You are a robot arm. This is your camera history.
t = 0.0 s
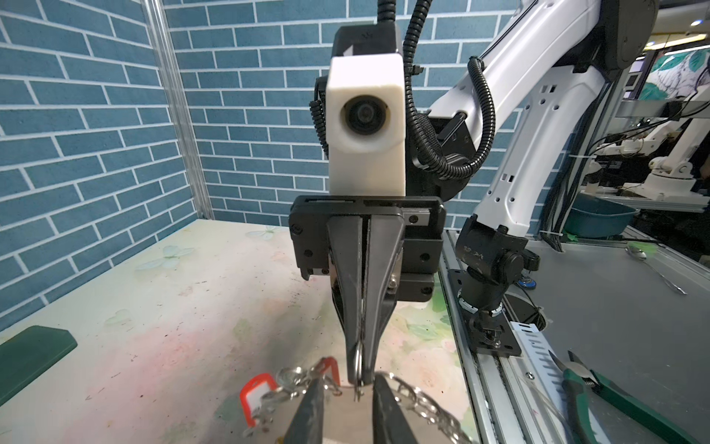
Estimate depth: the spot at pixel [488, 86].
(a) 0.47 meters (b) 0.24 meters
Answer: b
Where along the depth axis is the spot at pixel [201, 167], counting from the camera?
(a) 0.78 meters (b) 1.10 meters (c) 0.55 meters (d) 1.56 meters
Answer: a
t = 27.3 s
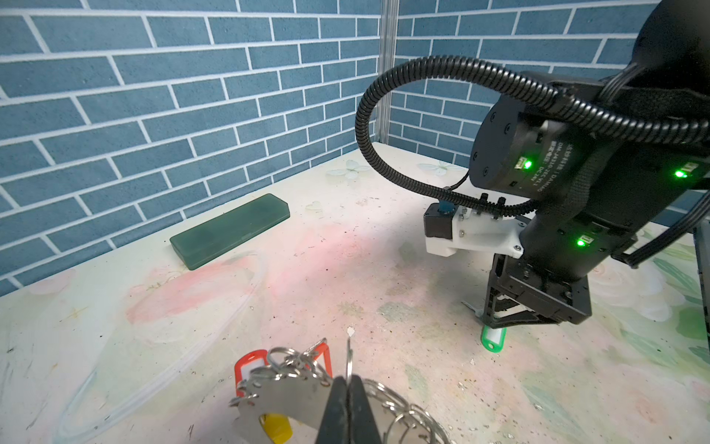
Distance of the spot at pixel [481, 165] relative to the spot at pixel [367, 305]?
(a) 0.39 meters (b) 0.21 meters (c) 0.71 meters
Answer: b
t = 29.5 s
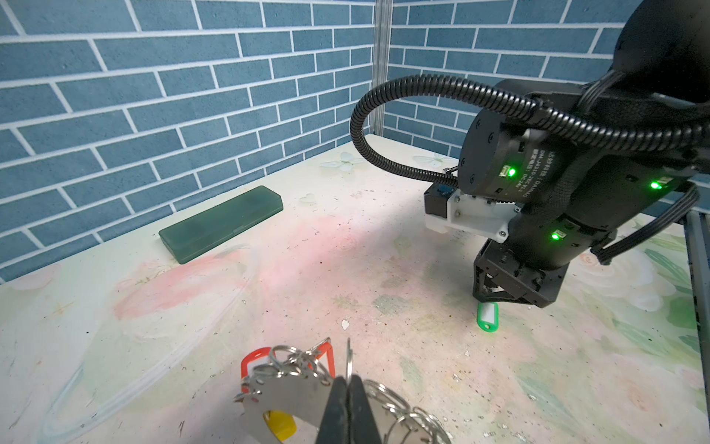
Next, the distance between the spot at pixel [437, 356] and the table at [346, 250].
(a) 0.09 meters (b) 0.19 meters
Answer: b
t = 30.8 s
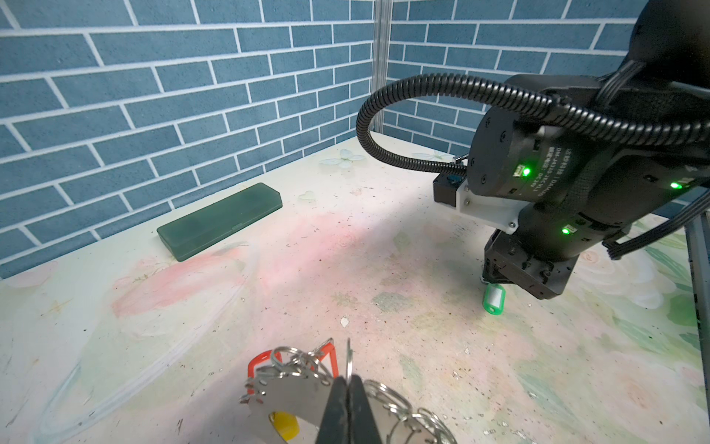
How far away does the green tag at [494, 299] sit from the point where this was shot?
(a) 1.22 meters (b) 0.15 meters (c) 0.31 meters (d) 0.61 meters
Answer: c
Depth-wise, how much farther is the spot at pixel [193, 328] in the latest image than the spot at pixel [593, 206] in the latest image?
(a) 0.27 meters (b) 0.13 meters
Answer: b
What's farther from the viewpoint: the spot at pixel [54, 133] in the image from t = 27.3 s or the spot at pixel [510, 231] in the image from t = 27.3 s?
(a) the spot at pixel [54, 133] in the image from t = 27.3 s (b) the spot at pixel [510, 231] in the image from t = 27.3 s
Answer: a
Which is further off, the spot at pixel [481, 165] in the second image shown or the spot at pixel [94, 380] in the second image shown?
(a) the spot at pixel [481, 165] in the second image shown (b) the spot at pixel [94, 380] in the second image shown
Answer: b
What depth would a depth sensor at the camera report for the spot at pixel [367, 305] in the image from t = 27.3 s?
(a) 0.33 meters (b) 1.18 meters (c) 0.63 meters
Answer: a
